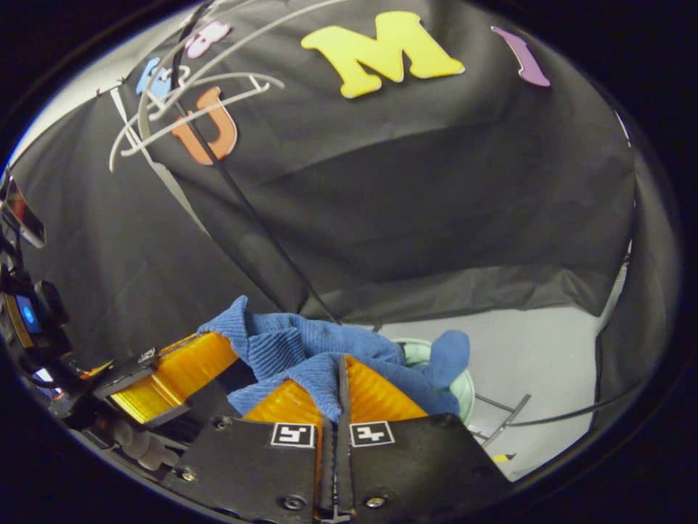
Q1. So how far away from us is the surface at (x=403, y=300) in this picture?
A: 1072 millimetres
B: 394 millimetres
C: 650 millimetres
D: 1770 millimetres
A1. A

Q2. How far into the scene is the surface at (x=388, y=274), counting from the camera?
A: 2011 millimetres
B: 1015 millimetres
A2. B

Q3. what is distance between the surface at (x=388, y=274) and the surface at (x=278, y=433)
A: 976 millimetres
B: 495 millimetres
A3. A

Q4. The surface at (x=278, y=433) — depth?
A: 59 millimetres
B: 14 millimetres
C: 29 millimetres
D: 7 millimetres
A4. A

Q5. How far would I have to move to get from the surface at (x=287, y=227) to the surface at (x=259, y=299) in a straight line?
A: 211 millimetres
B: 424 millimetres
C: 856 millimetres
D: 1726 millimetres
A5. B

